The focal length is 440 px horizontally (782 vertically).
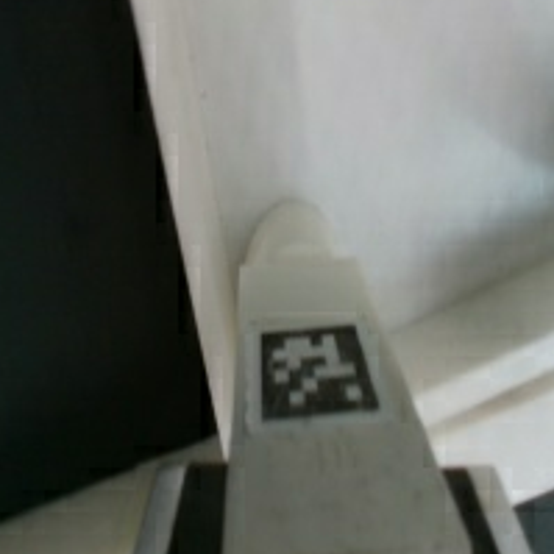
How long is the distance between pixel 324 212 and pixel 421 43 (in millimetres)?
41

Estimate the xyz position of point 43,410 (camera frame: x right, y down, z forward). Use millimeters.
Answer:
(-79, 26, 154)

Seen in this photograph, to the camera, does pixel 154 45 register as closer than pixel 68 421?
Yes

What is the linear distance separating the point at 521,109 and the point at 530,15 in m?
0.016

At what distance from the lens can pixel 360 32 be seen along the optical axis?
13.0 cm

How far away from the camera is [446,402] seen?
126mm

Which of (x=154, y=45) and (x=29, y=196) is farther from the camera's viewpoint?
(x=29, y=196)

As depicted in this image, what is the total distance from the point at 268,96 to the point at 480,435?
0.085 meters

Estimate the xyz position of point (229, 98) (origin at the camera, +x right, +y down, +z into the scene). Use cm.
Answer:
(-1.4, -3.0, 13.2)

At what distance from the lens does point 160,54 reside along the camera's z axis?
105 mm

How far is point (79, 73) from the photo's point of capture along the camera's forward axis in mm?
131

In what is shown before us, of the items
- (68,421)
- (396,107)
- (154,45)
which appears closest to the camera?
(154,45)

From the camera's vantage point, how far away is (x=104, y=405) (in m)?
0.155

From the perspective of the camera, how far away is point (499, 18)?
0.429 feet

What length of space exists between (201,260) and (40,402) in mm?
75

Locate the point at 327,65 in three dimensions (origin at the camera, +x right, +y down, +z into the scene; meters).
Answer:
(0.015, -0.036, 0.131)

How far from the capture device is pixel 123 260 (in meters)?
0.144

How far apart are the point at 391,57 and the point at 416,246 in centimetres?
3.6

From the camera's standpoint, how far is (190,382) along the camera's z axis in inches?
6.08

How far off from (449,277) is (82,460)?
0.434 ft

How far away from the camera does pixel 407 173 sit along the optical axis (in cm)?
13.9

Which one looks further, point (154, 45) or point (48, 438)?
point (48, 438)

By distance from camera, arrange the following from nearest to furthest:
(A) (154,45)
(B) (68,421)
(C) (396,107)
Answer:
(A) (154,45)
(C) (396,107)
(B) (68,421)
